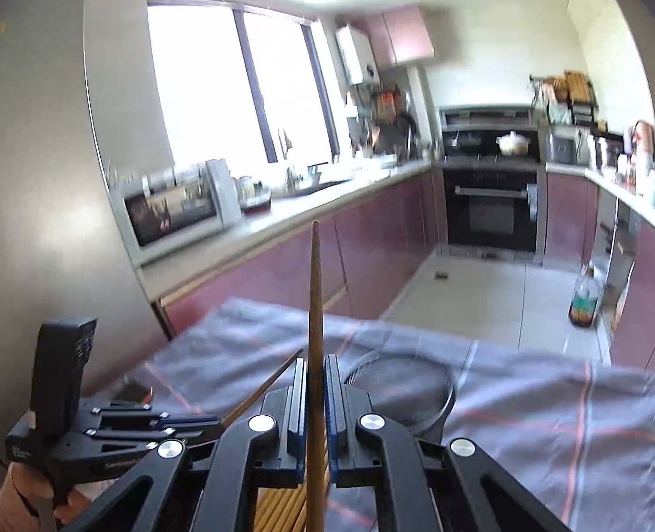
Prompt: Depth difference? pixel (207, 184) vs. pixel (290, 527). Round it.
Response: 27 in

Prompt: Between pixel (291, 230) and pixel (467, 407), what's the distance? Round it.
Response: 31 in

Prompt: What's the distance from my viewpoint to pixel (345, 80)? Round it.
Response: 83 in

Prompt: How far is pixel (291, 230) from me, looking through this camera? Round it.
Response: 38 in

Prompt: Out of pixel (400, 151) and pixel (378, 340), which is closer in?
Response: Pixel (378, 340)

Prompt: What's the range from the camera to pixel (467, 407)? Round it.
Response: 10 in

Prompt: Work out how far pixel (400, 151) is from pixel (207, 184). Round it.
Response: 79 in

